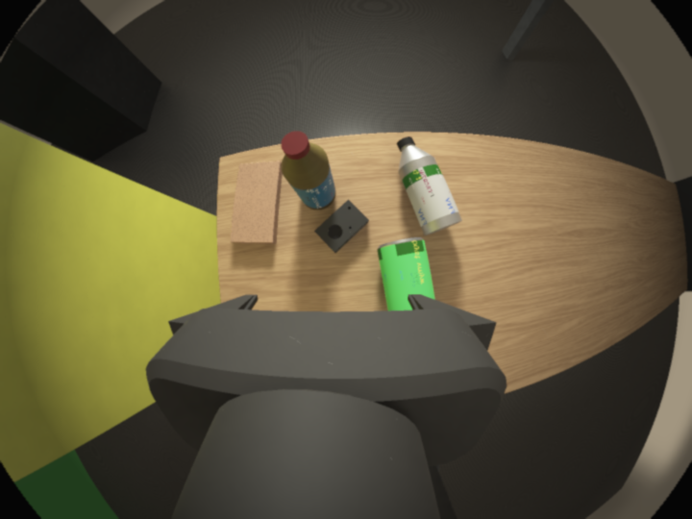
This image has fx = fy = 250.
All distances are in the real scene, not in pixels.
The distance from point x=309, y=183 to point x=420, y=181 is 17 cm.
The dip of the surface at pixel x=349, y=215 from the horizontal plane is 0 deg.
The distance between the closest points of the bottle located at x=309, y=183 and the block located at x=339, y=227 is 2 cm.
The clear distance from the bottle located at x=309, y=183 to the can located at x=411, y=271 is 11 cm.
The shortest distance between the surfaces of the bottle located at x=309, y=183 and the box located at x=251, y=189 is 4 cm.
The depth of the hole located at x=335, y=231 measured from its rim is 1 cm.
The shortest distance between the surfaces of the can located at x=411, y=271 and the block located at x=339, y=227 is 4 cm.
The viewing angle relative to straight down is 4 deg.
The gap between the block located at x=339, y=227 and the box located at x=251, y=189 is 7 cm.
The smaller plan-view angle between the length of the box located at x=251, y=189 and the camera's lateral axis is 88 deg.
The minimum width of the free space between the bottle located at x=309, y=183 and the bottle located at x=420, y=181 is 11 cm.
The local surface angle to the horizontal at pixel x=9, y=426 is 90 deg.
